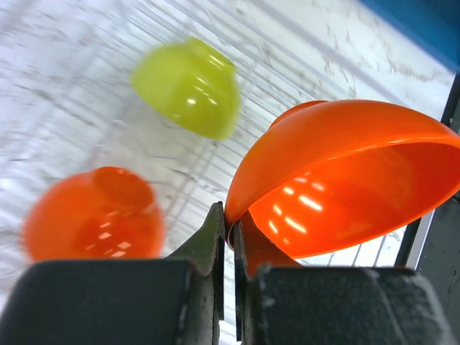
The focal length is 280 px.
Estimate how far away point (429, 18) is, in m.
0.463
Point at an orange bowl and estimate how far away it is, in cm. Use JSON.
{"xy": [101, 213], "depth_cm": 20.1}
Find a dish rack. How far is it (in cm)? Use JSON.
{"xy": [74, 116], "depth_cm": 31.1}
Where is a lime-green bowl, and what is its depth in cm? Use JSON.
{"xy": [185, 79], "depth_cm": 23.0}
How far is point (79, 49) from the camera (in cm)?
32.3
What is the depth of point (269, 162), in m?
0.105
